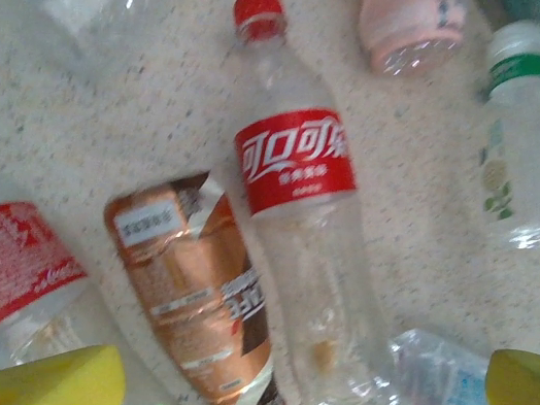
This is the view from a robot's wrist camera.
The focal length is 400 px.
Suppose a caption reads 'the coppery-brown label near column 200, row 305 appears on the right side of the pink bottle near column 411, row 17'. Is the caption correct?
No.
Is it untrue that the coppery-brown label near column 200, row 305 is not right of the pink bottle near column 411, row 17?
No.
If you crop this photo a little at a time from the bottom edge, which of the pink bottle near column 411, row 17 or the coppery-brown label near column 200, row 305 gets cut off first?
The coppery-brown label.
